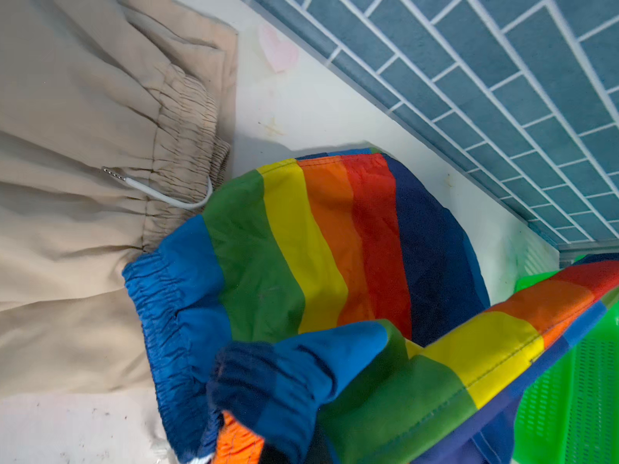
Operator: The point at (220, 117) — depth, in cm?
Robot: Roughly 27.0 centimeters from the viewpoint.
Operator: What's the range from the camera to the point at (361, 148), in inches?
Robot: It's about 14.8 inches away.
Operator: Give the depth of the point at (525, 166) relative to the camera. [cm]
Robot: Looks like 50.7 centimeters.
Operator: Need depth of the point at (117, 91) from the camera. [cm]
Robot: I'd estimate 20.3 centimeters.
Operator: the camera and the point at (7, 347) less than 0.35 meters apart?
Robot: Yes
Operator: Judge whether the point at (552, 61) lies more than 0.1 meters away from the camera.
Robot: Yes
